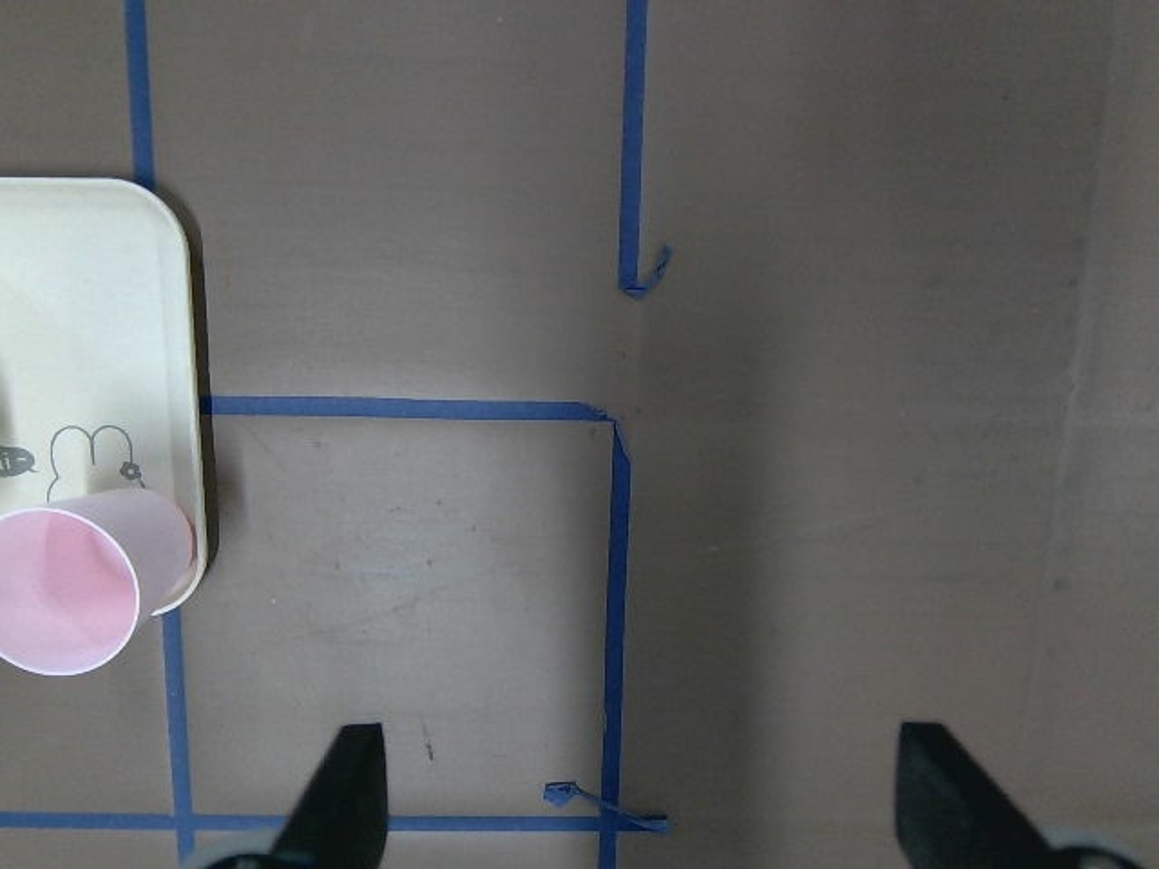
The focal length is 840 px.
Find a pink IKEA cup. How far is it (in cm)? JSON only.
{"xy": [91, 562], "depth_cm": 43.8}
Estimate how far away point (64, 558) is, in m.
0.421
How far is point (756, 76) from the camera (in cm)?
41.2
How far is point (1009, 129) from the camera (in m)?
0.420
